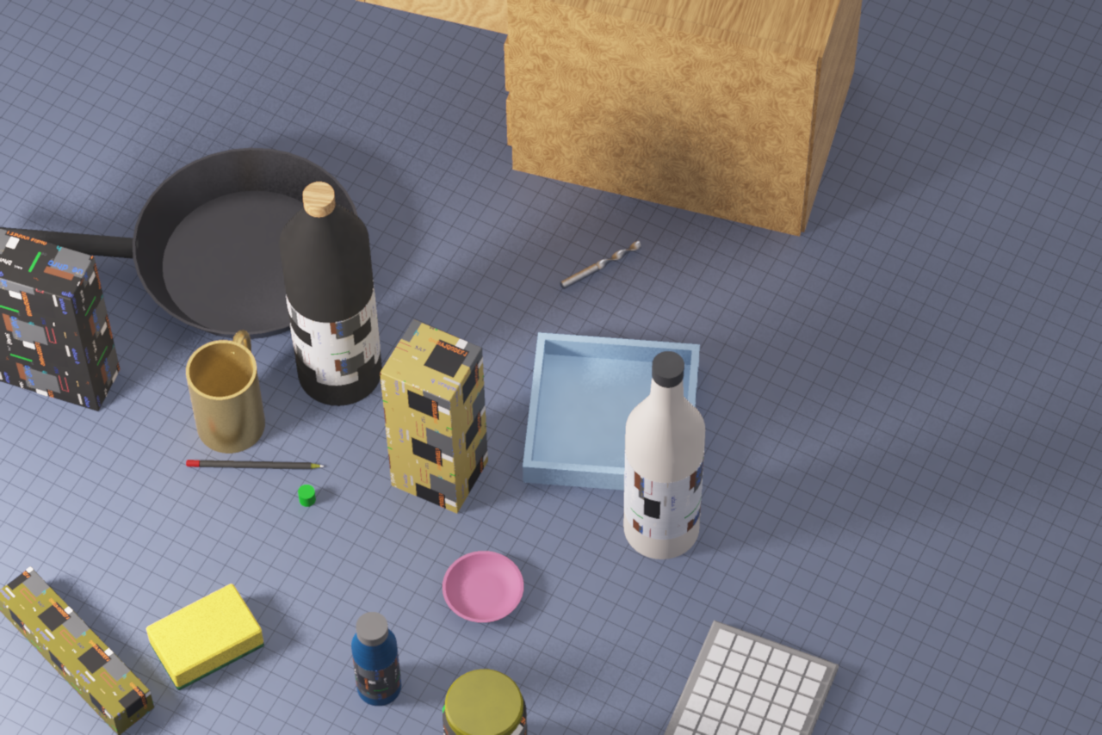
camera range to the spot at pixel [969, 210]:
337 cm
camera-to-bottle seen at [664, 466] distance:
299 cm
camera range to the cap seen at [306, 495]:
317 cm
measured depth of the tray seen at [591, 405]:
324 cm
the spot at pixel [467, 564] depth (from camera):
313 cm
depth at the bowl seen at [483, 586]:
313 cm
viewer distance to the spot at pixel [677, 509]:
307 cm
